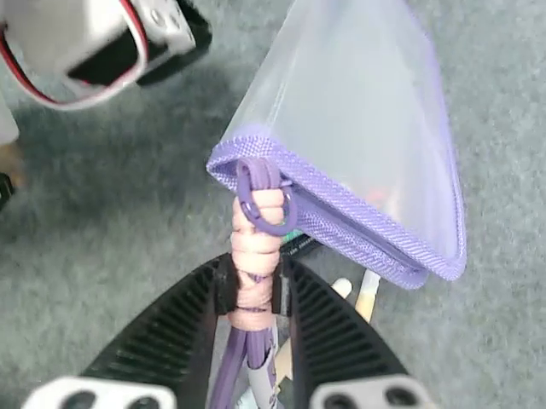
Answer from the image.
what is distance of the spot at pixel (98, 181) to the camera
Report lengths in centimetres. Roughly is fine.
roughly 22 centimetres

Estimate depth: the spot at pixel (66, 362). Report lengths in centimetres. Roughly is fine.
roughly 20 centimetres

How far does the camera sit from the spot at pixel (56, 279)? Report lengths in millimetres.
roughly 208 millimetres

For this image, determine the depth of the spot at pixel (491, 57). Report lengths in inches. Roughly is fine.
roughly 13 inches

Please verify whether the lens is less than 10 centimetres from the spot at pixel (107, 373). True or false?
true

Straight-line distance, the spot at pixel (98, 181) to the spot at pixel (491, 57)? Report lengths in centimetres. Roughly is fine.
roughly 32 centimetres

